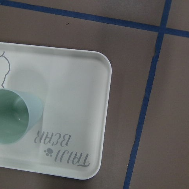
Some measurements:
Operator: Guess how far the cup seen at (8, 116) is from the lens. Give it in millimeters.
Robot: About 305 millimeters from the camera.
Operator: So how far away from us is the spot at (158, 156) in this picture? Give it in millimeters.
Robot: I'd estimate 318 millimeters.
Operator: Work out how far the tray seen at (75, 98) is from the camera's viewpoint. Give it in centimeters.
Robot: I'd estimate 31.8 centimeters.
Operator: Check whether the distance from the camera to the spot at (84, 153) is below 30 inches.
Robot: yes
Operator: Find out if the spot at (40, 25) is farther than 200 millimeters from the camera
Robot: yes
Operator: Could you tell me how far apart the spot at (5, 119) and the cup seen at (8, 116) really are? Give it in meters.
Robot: I get 0.014 meters.
